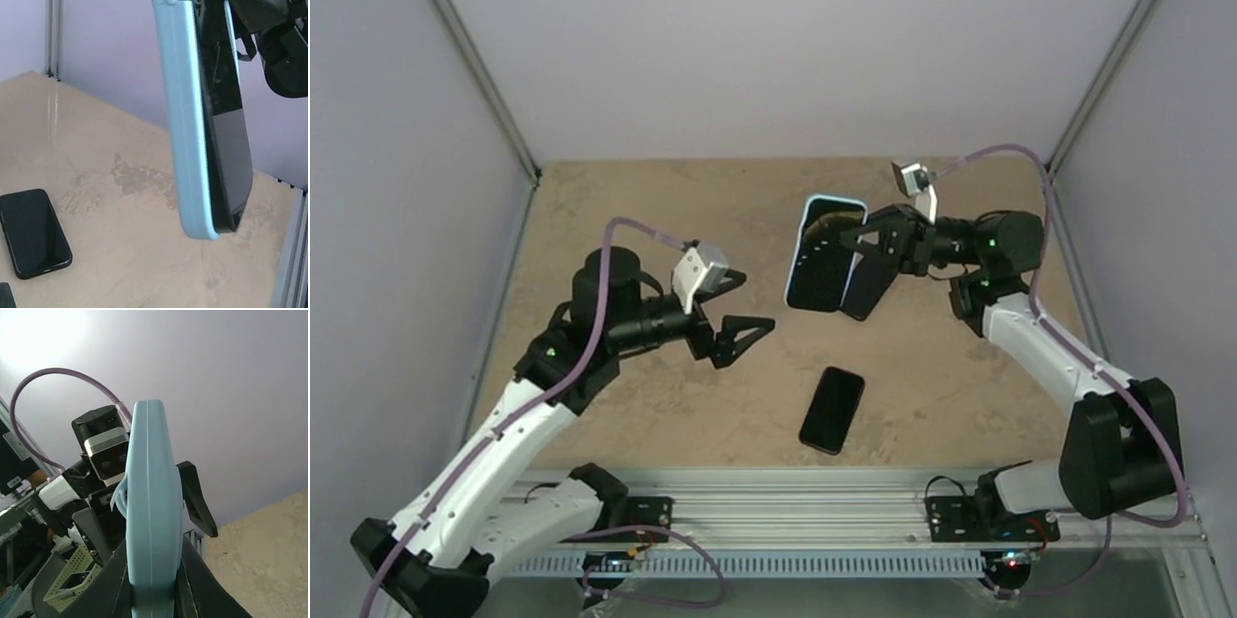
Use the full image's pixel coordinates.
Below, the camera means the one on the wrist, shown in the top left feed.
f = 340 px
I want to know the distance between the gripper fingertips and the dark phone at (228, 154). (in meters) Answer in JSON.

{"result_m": 0.057}

